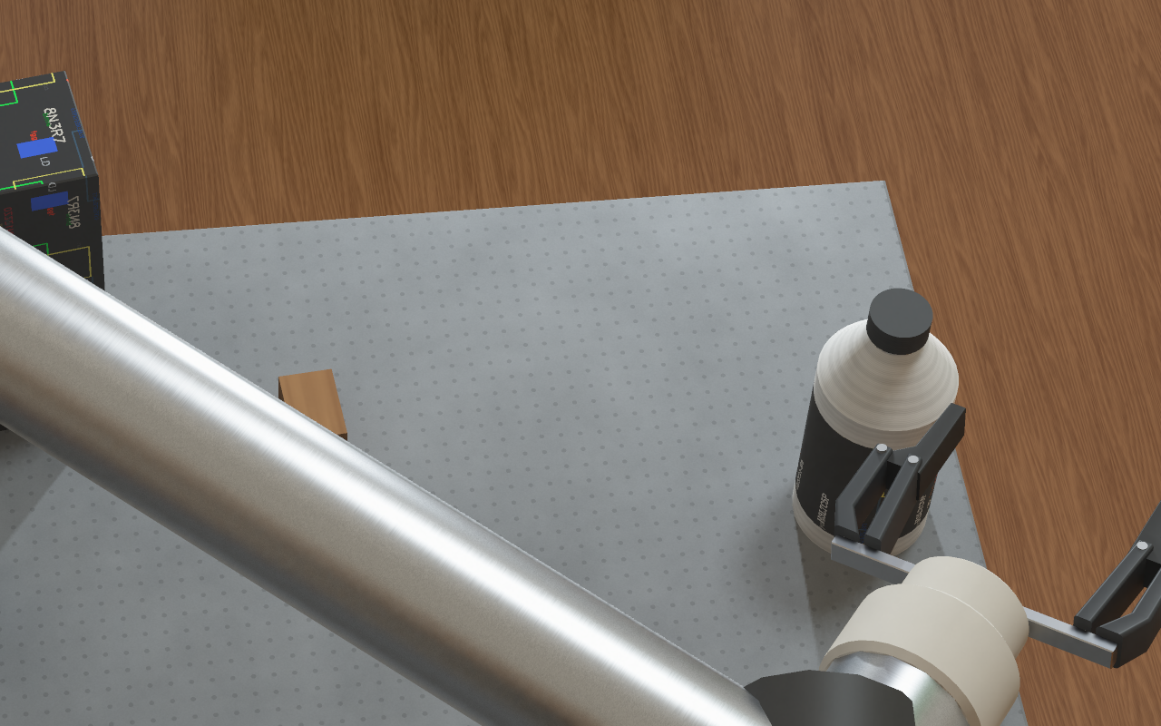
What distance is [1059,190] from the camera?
3211 mm

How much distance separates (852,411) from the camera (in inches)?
68.49

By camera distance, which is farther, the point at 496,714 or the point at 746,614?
the point at 746,614

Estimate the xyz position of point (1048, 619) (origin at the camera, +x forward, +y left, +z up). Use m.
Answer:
(1.512, -0.194, -0.106)

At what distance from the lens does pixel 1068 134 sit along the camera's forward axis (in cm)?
325.2

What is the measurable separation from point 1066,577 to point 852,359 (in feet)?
4.118

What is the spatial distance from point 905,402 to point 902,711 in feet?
1.050

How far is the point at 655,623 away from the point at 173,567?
0.780 feet

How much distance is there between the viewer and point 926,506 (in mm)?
1815

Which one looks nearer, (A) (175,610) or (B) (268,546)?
(B) (268,546)

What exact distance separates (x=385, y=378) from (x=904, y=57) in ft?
4.931

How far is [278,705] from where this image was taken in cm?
174.8

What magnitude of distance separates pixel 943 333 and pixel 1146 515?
240mm

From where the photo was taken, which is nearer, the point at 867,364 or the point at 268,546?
the point at 268,546

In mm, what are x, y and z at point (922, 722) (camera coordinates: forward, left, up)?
(1446, -135, -142)

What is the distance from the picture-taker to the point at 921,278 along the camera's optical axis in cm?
313.8

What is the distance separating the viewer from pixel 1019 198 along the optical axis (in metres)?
3.202

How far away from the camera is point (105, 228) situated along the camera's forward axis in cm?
311.1

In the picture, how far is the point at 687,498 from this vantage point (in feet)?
6.034

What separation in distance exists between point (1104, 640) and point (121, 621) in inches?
20.21

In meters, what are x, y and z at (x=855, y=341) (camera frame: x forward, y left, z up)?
(1.741, -0.131, 0.010)
